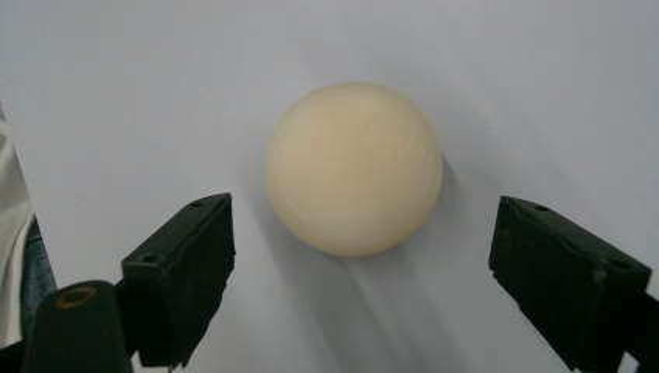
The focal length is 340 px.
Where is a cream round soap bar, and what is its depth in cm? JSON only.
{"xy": [353, 163], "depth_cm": 12.0}
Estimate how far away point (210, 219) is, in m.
0.080
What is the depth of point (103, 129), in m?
0.168
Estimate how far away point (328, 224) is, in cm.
11.9
